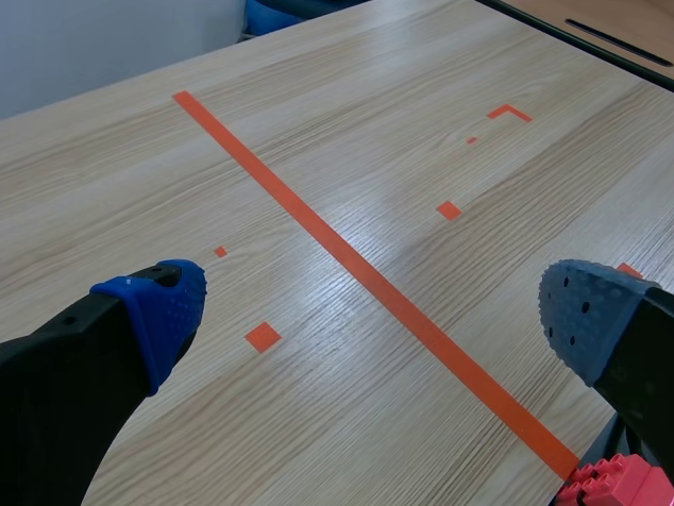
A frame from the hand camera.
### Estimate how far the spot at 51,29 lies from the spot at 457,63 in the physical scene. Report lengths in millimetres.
819

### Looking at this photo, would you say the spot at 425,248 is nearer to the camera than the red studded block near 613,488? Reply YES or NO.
NO

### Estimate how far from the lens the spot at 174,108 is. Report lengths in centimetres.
47.7

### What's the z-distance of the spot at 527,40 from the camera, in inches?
25.0

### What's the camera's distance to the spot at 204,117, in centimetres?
47.0

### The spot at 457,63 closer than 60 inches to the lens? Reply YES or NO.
YES

